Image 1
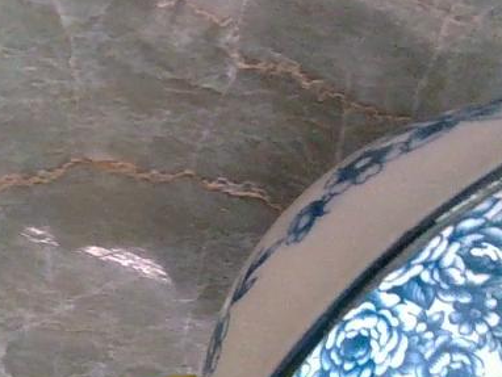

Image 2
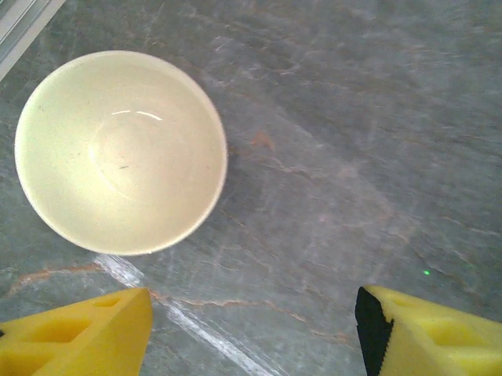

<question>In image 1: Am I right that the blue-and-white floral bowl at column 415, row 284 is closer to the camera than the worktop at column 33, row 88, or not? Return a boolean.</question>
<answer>False</answer>
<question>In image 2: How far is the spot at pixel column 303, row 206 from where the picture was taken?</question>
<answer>248 mm.</answer>
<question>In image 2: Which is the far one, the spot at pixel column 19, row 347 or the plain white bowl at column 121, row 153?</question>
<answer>The more distant is the plain white bowl at column 121, row 153.</answer>
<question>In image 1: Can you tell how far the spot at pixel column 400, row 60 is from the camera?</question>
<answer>The camera is 112 mm from the spot at pixel column 400, row 60.</answer>
